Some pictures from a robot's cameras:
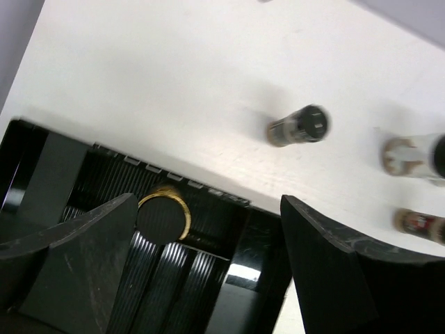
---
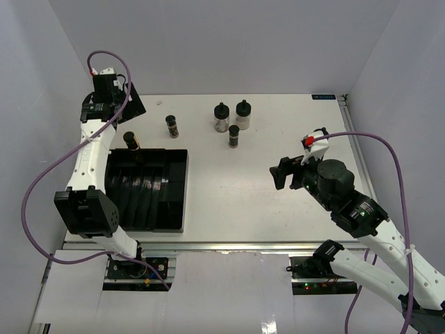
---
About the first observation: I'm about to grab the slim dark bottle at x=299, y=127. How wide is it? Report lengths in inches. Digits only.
1.4
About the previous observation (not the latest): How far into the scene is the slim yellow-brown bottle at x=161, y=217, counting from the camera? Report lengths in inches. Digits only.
8.1
